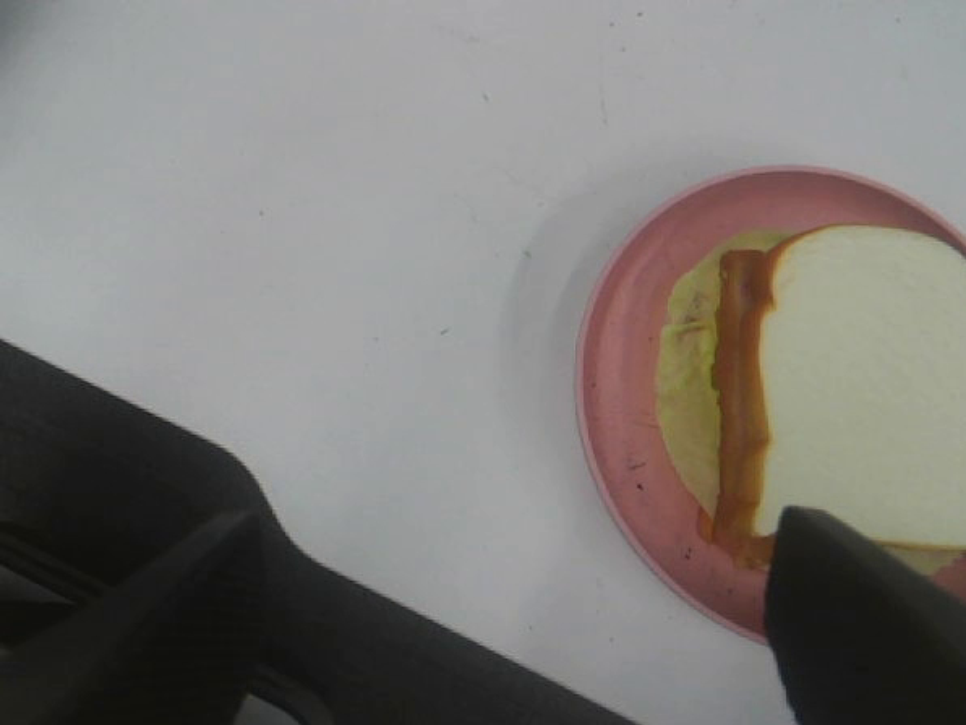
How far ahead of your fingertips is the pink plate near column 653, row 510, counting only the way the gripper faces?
8.0 in
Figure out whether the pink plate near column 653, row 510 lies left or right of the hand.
right
